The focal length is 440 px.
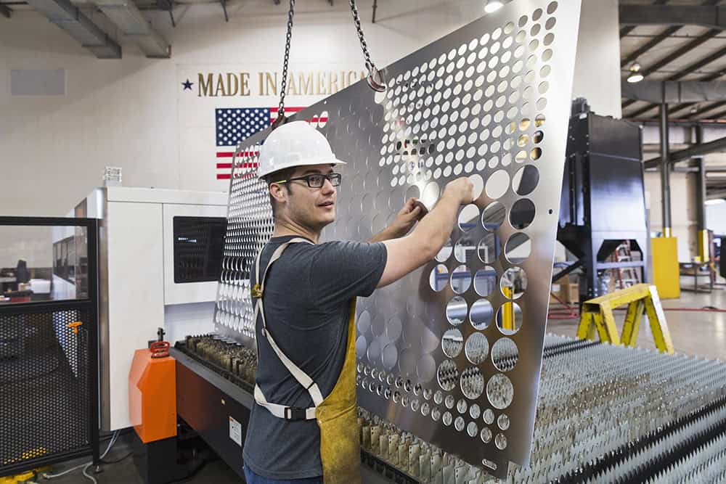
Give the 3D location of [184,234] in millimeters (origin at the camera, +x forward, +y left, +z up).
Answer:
(3127, 1263, 51)

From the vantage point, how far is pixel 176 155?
22.5 feet

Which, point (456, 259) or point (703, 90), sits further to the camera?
point (703, 90)

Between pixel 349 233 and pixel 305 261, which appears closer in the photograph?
pixel 305 261

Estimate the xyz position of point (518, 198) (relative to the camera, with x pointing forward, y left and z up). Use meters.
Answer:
(1.06, -0.37, 0.10)

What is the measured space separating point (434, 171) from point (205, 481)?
2472 mm

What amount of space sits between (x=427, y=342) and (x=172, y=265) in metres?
2.32

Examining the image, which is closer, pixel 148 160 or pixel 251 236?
pixel 251 236

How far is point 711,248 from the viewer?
13.4m

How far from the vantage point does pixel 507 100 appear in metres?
1.15

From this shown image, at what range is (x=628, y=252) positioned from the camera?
797 centimetres

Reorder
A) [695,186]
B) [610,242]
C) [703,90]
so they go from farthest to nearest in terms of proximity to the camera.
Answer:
[695,186] > [703,90] > [610,242]

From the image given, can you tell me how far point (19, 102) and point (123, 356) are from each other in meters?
6.01

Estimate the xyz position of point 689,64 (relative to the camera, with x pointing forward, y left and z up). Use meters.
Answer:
(11.30, -8.33, 4.52)

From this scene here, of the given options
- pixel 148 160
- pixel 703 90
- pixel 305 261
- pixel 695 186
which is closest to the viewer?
pixel 305 261

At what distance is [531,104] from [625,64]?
12.5 metres

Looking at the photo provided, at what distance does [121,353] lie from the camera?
113 inches

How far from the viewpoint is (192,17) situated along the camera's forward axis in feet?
23.2

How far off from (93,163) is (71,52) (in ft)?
5.98

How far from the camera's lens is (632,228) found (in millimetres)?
3473

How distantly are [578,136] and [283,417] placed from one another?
10.6 ft

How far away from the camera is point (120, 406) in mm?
2869

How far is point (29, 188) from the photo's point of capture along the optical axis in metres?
6.70
